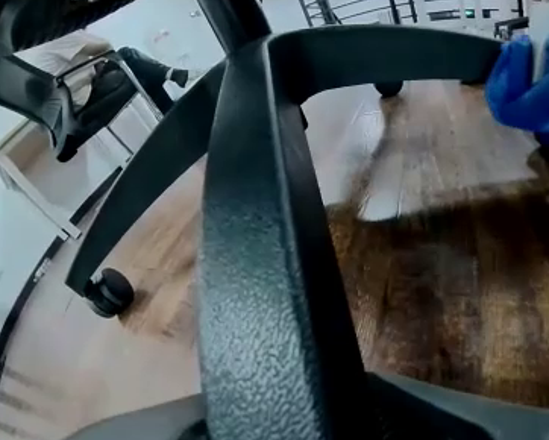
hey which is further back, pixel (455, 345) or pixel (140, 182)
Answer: pixel (140, 182)
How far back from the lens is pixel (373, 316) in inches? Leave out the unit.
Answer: 5
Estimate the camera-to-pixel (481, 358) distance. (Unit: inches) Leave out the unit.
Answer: 3
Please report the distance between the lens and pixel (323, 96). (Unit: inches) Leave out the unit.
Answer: 24
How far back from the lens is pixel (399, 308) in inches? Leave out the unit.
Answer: 5
